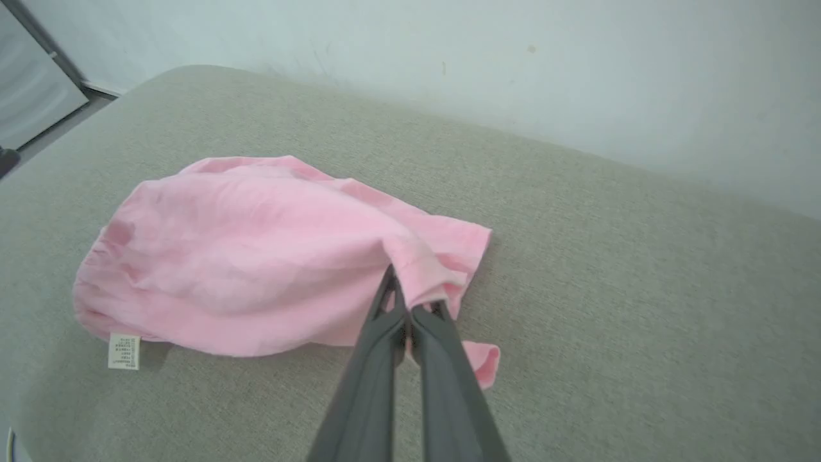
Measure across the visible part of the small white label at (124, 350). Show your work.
Real size ≈ 2.6 cm
Edge pixels: (123, 369), (125, 334)
Size in the image = sqrt((125 - 123)^2 + (369 - 334)^2) = 35 px
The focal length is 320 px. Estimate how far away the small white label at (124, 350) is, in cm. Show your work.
Distance = focal length * real size / size in the image = 320 * 2.6 / 35 = 23.8 cm
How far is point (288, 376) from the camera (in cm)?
21.3
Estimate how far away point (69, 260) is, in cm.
31.4
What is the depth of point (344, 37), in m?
0.515
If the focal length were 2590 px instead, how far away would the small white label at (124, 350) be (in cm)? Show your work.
Distance = focal length * real size / size in the image = 2590 * 2.6 / 35 = 192.4 cm
